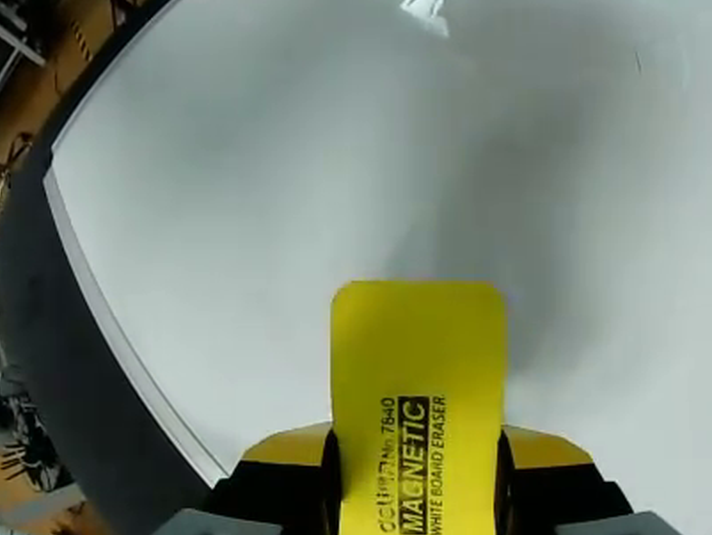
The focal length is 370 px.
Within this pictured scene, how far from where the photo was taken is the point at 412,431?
3.54 inches

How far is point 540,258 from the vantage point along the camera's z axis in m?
0.150

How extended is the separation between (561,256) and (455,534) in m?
0.122

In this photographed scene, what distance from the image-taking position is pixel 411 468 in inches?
3.47

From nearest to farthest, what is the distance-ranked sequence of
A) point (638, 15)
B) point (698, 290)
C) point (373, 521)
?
1. point (373, 521)
2. point (698, 290)
3. point (638, 15)

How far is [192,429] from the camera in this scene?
0.180m

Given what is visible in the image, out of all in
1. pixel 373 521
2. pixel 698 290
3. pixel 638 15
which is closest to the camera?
pixel 373 521

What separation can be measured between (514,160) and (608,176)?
4.9cm

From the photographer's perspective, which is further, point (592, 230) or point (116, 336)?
point (116, 336)

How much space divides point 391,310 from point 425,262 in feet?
0.228

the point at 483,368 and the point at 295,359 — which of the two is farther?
the point at 295,359

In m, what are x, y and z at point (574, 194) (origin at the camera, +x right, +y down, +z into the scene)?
(0.100, -0.034, 0.150)

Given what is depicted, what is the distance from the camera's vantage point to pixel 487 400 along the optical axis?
0.290ft

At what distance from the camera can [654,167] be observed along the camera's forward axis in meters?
0.141

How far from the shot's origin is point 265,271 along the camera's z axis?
17.9cm

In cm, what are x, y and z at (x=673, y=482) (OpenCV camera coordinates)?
(16.0, 11.6, 11.8)

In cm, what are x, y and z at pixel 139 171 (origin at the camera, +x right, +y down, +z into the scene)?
(-14.3, -6.1, 20.9)

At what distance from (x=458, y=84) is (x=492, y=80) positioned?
0.018m

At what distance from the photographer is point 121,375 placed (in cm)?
19.6

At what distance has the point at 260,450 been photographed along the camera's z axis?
8.5cm

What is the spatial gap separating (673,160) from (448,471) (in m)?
0.187

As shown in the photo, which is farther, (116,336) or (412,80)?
(116,336)

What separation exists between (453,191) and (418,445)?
0.371 feet
